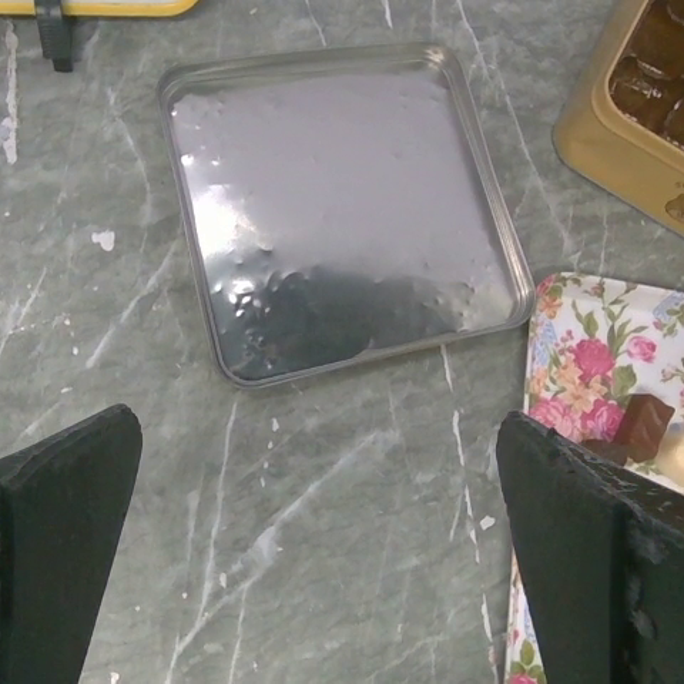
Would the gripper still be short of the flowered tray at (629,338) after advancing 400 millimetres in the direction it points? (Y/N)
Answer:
N
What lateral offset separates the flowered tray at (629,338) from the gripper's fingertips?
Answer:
0.180 metres right
